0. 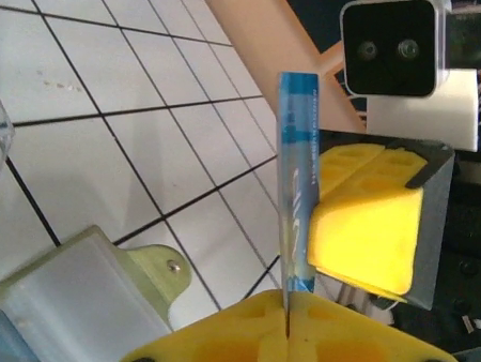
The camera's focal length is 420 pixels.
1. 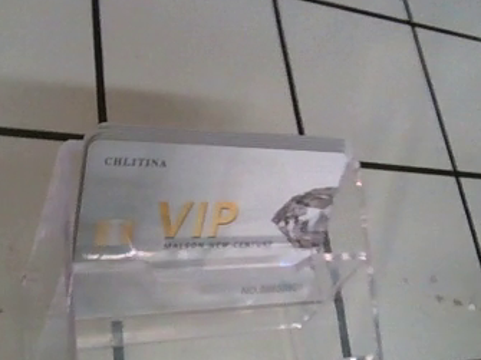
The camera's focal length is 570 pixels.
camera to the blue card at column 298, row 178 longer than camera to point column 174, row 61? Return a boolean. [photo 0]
False

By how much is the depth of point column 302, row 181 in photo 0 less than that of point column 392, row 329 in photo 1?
148 millimeters

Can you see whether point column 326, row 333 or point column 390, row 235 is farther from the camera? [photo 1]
Point column 390, row 235

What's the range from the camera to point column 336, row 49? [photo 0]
698 millimeters

